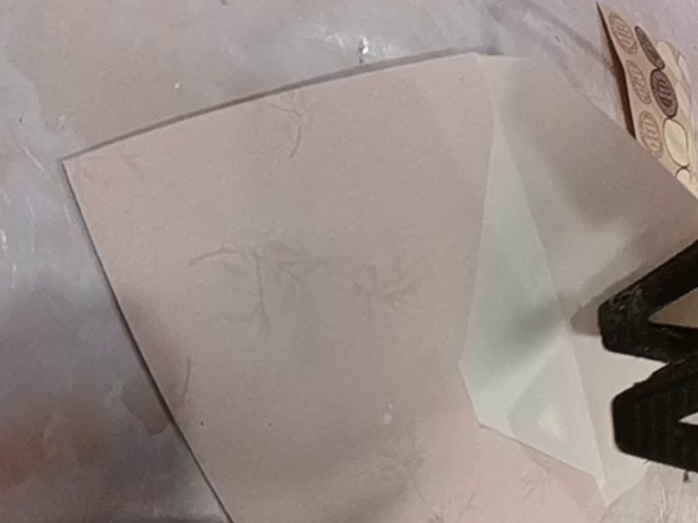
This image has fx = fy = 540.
Which sits in front relative to the camera, the point at (387, 77) or the point at (194, 393)?
the point at (194, 393)
How far is the point at (319, 198) from me, looking through this camera? A rough figure will do.
around 12 cm
What's nearer the camera in this picture, the point at (341, 298) or the point at (493, 368)?
the point at (341, 298)
